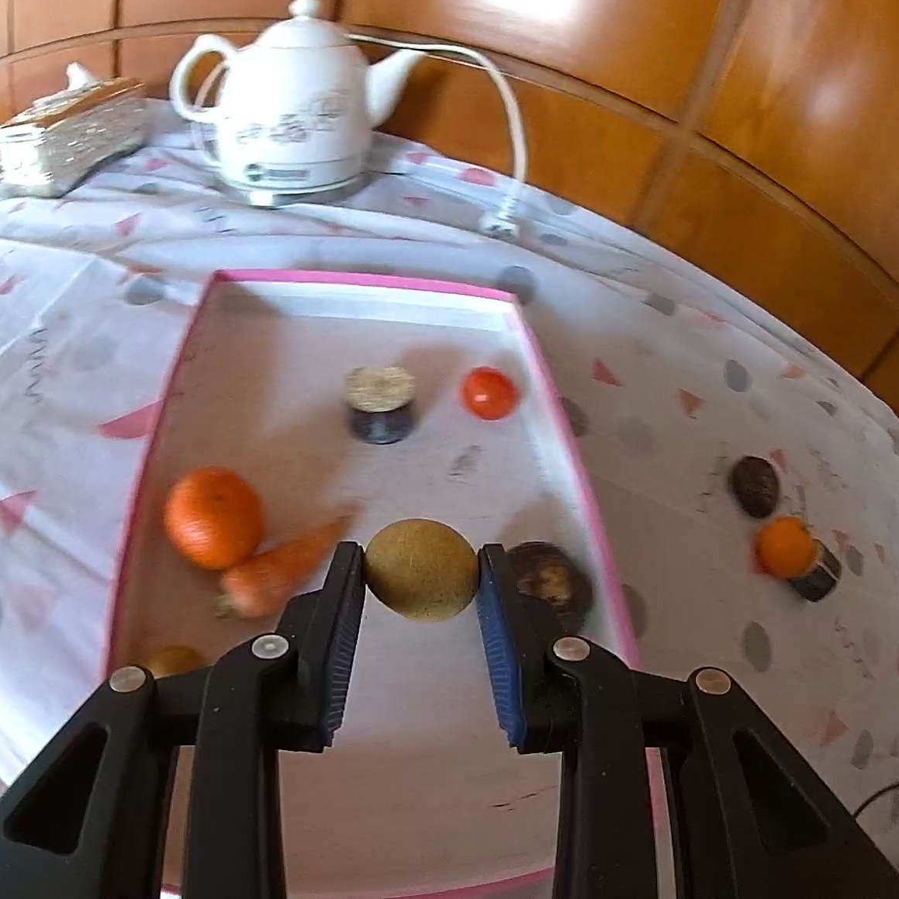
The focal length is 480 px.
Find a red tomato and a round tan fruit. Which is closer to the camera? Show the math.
Red tomato: at (488, 393), depth ≈ 24.3 cm
Round tan fruit: at (422, 582), depth ≈ 10.5 cm
Compare the depths: 10.5 < 24.3
Answer: round tan fruit
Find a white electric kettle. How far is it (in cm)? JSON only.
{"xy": [298, 101], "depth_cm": 31.1}
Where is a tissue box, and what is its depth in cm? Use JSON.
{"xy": [69, 136], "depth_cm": 33.1}
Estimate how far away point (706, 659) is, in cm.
19.2
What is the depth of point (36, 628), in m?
0.139
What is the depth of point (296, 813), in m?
0.124
